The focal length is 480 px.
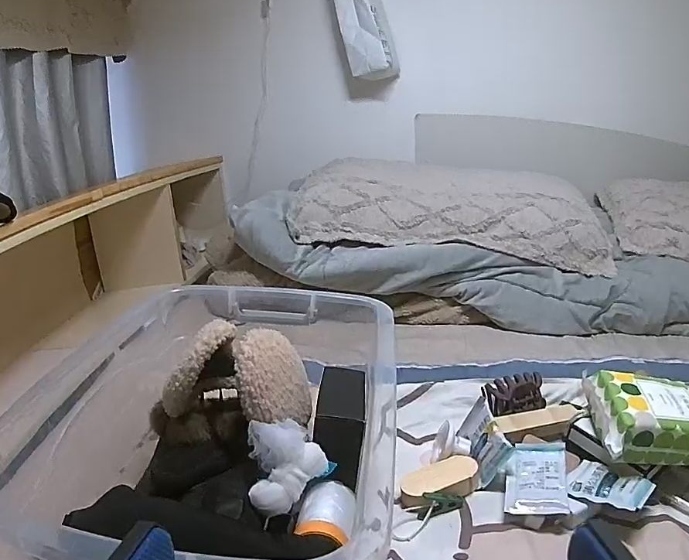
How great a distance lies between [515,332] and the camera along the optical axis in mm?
867

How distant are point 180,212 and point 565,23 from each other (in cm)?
128.0

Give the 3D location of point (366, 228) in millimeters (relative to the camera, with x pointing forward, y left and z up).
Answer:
(953, -42, 104)

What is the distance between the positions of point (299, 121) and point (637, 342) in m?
1.04

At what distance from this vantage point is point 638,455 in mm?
397

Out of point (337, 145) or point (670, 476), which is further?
point (337, 145)

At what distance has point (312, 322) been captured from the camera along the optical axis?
0.53 meters

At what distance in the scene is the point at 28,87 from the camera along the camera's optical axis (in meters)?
0.90

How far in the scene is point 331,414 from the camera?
1.282 ft

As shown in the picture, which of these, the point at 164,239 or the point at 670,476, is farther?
the point at 164,239

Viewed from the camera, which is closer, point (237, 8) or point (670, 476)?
point (670, 476)

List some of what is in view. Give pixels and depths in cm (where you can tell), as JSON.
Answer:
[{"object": "wooden shelf", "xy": [47, 225], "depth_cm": 63.6}, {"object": "grey duvet", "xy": [564, 279], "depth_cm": 87.0}, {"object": "orange-capped roll", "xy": [325, 519], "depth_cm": 30.9}, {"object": "beige plush", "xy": [248, 372], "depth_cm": 38.7}, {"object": "black box", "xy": [341, 418], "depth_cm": 38.9}, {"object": "clear plastic bin", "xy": [380, 356]}]

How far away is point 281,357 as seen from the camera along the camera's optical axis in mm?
422

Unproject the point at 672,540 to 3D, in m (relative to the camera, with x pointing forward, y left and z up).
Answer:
(0.341, -0.337, -0.243)

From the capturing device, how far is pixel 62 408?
31.8 cm

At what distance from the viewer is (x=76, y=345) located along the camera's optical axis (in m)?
0.83

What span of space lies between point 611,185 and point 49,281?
56.33 inches

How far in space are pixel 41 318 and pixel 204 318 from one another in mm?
641
